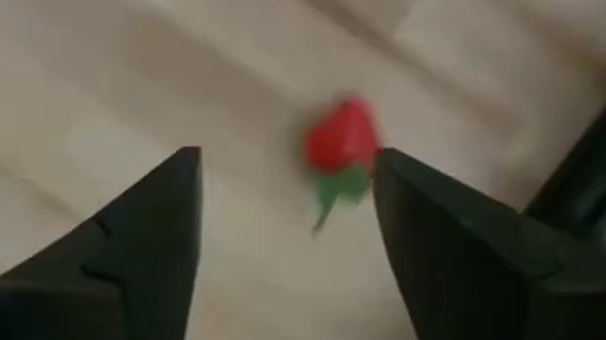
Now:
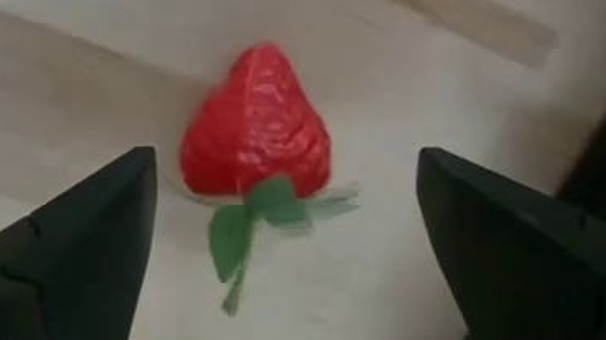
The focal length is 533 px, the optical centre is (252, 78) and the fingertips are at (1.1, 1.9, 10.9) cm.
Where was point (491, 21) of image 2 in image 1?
[487, 110]
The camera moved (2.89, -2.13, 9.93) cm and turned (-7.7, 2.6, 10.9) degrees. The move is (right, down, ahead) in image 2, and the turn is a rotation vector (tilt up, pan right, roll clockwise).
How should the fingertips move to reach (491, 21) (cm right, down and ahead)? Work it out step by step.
In image 1: (487, 110)
Lens distortion: small
Without the rotation = (487, 110) rotated by (7.7, -2.6, -10.9) degrees = (455, -4)
Shift in x = 455 - 491 = -36 px
Pixels from centre = 455 - 252 = 203 px
Depth = (focal length · move right - pixels from centre · move ahead) / shift = (533 · 2.89 - 203 · 9.93) / (-36) = (1540.37 - 2015.79) / (-36) = -475.42 / (-36) = 13.2 cm
Right of the camera = (x - centre x) · depth / focal length = (491 - 252) · 13.2 / 533 = 5.9 cm
Down from the camera = (y - centre y) · depth / focal length = (21 - 78) · 13.2 / 533 = -1.4 cm
From the fingertips = (right, down, depth) - fingertips = (5.9, -1.4, 13.2) - (1.1, 1.9, 10.9) = (4.8, -3.3, 2.3) cm
If I closed now, would that point be between the fingertips? no
